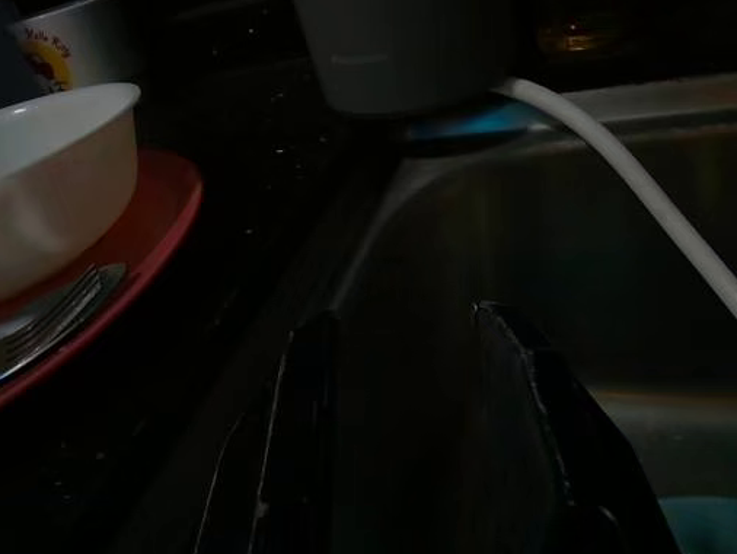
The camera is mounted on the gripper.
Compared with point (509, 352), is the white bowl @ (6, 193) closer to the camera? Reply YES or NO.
NO.
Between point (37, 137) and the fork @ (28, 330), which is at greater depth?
point (37, 137)
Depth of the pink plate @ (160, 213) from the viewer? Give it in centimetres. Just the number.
22.0
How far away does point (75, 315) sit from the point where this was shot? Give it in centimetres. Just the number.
17.3
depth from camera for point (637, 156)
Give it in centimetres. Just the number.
27.8
